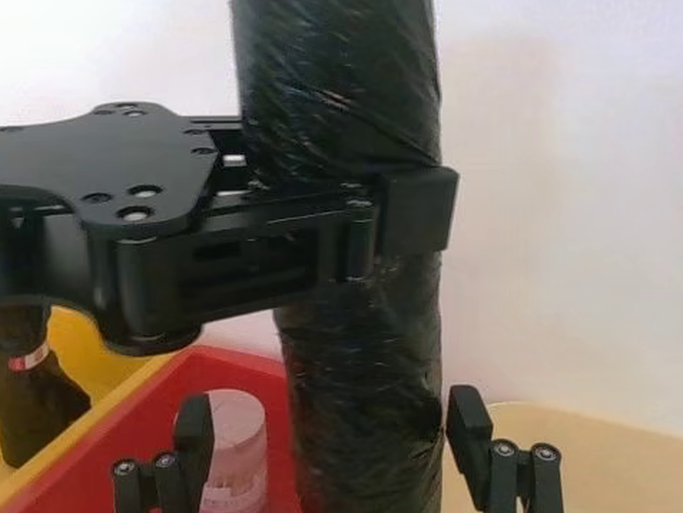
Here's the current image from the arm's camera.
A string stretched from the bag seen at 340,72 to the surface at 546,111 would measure 0.206 meters.
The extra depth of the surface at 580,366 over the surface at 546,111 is 0.044 meters.
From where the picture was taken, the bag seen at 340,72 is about 0.108 meters away.
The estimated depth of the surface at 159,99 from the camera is 0.356 meters.
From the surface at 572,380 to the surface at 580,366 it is 0.011 meters.
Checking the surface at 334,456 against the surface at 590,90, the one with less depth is the surface at 334,456.
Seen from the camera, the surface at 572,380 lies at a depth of 0.333 meters.
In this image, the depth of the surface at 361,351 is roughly 0.137 meters.
